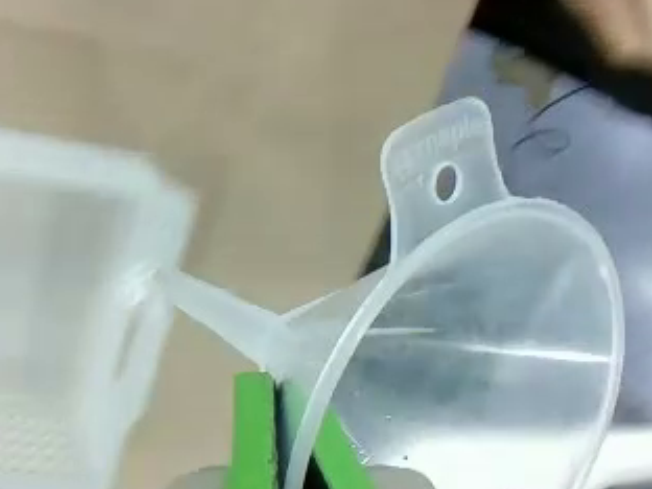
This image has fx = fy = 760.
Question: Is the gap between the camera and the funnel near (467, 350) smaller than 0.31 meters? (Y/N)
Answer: Y

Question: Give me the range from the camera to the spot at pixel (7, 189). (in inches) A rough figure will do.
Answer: about 16 inches

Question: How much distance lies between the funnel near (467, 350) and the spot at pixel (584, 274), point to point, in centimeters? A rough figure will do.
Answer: about 3 centimeters

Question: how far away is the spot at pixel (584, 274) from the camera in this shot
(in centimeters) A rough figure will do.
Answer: about 17 centimeters

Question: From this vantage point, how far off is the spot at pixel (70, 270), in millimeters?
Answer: about 447 millimeters

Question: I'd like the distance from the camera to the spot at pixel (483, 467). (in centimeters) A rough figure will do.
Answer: about 18 centimeters

